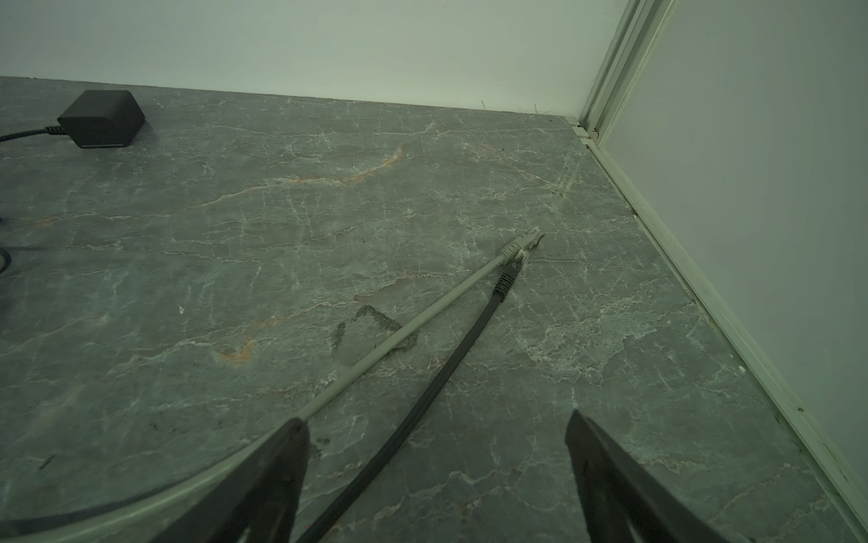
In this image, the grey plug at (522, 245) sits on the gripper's right.
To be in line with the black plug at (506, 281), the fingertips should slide 0.05 metres right.
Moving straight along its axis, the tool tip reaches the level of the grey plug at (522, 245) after 0.15 metres.
